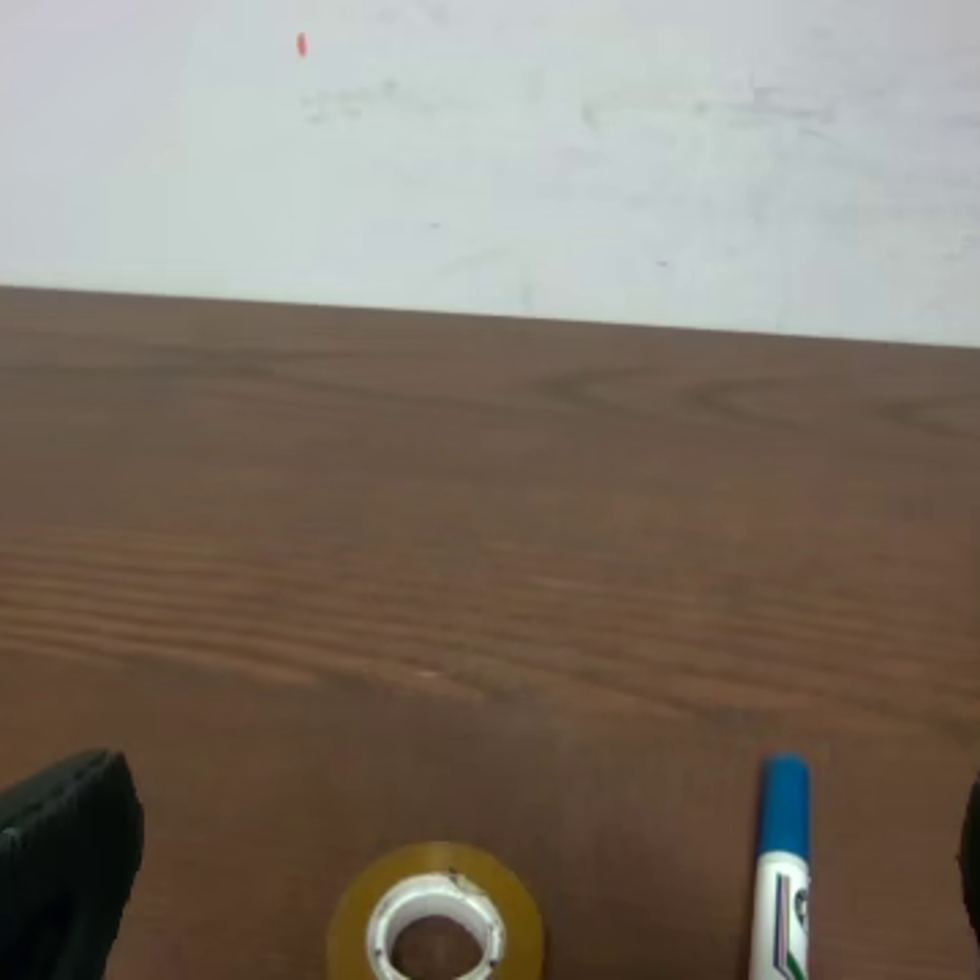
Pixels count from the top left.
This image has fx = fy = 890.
my fingertips and the tape roll, less than 100 mm apart?
No.
Are the gripper fingertips closer than 400 mm to the blue marker?
Yes.
